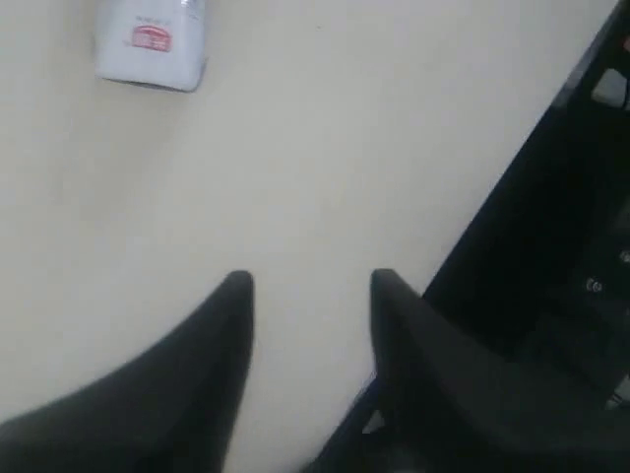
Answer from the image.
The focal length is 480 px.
From this vantage point, how far off is the surface at (172, 180)? [centimetres]
28.4

What's the distance from my viewpoint to the surface at (567, 87)? [centimetres]
31.4

Determine whether the surface at (57, 255) is located at a distance greater than 20 centimeters from the camera.
Yes

Q: distance between the surface at (57, 255) and the surface at (567, 87)? [centimetres]
32.8

